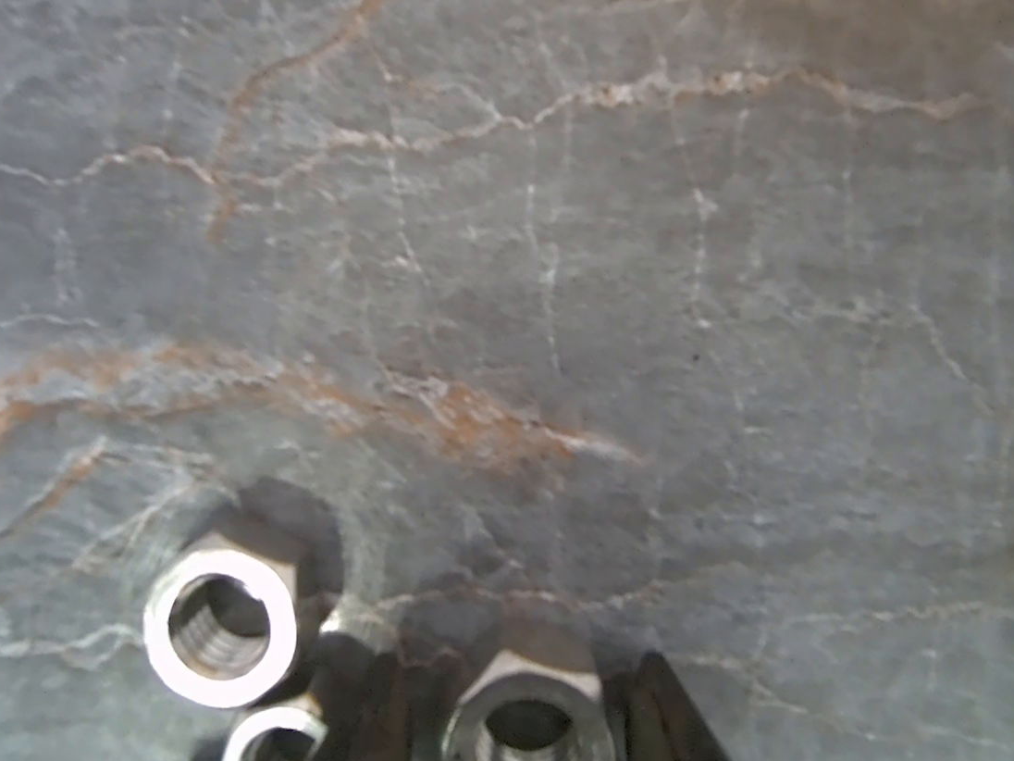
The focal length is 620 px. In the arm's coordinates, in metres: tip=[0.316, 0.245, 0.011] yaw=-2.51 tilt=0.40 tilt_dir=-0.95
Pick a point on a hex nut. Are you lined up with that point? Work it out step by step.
Hex nut: pixel (233, 607)
Spot straight below the gripper: (514, 697)
Gap right in the picture ~ -0.043 m
Gap up in the picture ~ 0.013 m
Picture right, in the arm's axes = (cos(yaw), sin(yaw)) = (cos(-2.51), sin(-2.51)) = (-0.807, -0.590)
Picture up, in the arm's axes = (-sin(yaw), cos(yaw)) = (0.590, -0.807)
Move = gap right * picture right + gap up * picture up = -0.043 * (-0.807, -0.590) + 0.013 * (0.590, -0.807) = (0.042, 0.015) m
Goal = tip + move = (0.316, 0.245) + (0.042, 0.015) = (0.358, 0.260) m
Distance to move = sqrt(0.042**2 + 0.015**2) = 0.045 m
Lined up (within 0.02 m)? 0.045 >= 0.02, so no
